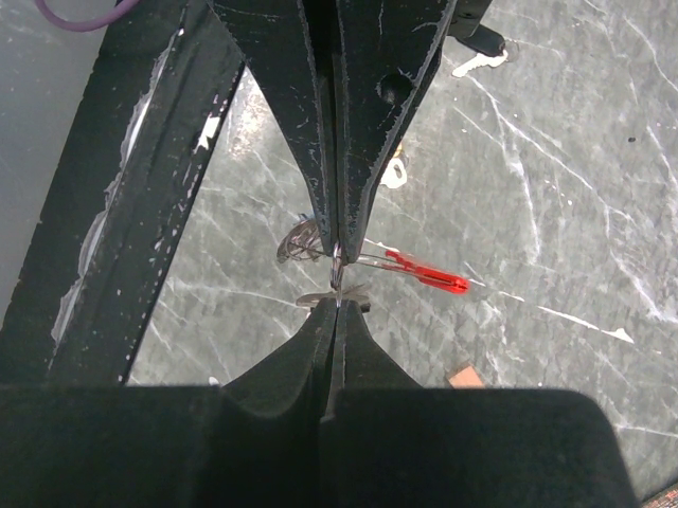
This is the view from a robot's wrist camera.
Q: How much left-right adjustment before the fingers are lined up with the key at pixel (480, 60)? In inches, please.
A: Something like 4.6 inches right.
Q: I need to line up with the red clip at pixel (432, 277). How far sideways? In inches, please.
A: Around 3.0 inches right.
